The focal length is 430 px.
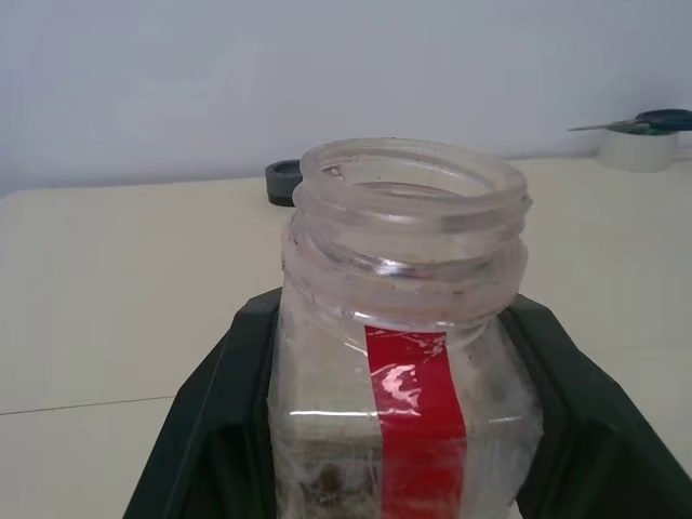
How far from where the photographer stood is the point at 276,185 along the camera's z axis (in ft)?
1.513

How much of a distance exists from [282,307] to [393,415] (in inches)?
1.03

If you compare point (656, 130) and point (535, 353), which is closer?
point (535, 353)

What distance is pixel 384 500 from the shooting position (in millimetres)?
63

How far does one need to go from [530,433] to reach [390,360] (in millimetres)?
23

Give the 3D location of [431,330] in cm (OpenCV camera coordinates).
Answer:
(1.3, 1.1, 6.6)

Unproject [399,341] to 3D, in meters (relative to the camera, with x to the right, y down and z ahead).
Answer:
(0.008, 0.012, 0.065)

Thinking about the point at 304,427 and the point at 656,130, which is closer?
the point at 304,427

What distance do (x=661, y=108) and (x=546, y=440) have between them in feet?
2.307

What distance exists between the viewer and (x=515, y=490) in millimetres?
67

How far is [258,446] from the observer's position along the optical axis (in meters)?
0.060

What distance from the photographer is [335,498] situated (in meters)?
0.063

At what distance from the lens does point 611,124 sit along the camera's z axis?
561mm

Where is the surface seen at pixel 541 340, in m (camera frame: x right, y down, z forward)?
(0.031, 0.013, 0.069)

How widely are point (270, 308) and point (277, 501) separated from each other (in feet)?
0.101

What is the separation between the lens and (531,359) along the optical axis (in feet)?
0.218

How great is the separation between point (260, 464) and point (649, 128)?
655 millimetres

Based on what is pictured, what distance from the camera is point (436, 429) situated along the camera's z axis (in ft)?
0.191

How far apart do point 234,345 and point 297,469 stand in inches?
0.83

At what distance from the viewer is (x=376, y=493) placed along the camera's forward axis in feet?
0.204
